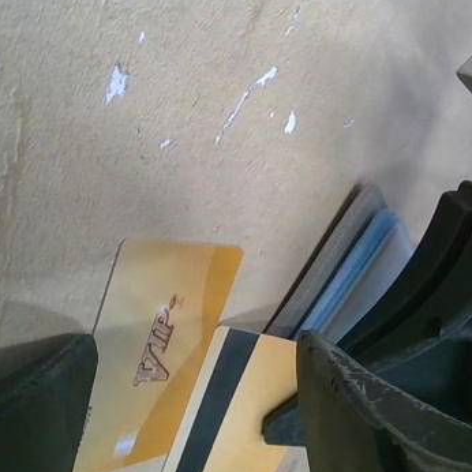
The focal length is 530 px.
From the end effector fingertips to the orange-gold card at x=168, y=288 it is 1.0 inches.
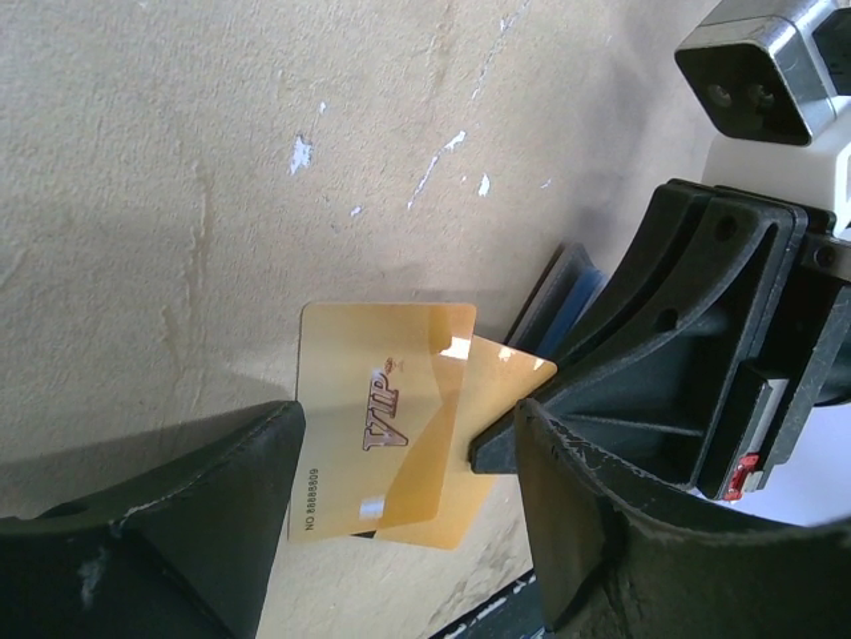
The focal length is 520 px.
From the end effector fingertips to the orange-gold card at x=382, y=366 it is 0.8 inches.
